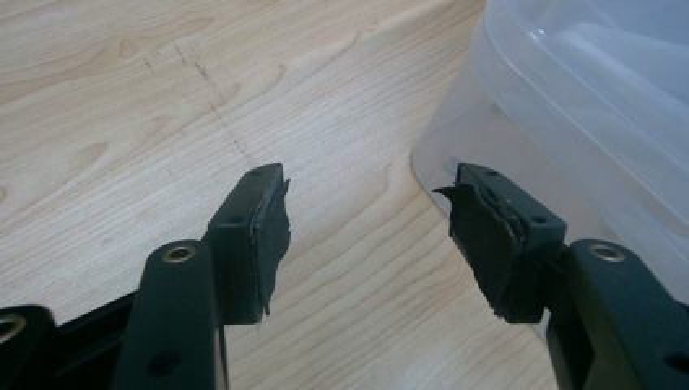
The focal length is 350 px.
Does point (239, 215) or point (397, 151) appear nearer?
point (239, 215)

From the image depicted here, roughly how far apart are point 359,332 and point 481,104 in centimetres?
12.3

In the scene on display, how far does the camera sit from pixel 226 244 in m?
0.077

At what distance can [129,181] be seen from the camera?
0.189m

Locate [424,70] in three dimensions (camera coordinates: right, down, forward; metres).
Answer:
(0.058, -0.088, 0.250)

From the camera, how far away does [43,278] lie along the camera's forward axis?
0.166 meters

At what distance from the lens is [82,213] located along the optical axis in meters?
0.180

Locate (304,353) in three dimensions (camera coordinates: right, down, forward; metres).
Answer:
(-0.019, 0.078, 0.171)

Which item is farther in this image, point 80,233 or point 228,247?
point 80,233

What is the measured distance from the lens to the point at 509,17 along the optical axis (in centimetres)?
12.5

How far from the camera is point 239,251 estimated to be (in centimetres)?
7.7

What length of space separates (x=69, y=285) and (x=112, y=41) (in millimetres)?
151

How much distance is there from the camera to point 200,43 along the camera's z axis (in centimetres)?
23.0

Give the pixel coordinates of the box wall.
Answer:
(585, 104)

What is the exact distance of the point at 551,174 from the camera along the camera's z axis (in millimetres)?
135

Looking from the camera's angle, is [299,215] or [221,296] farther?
[299,215]

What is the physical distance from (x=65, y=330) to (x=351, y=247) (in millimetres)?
142

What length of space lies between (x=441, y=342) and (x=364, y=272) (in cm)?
5.3
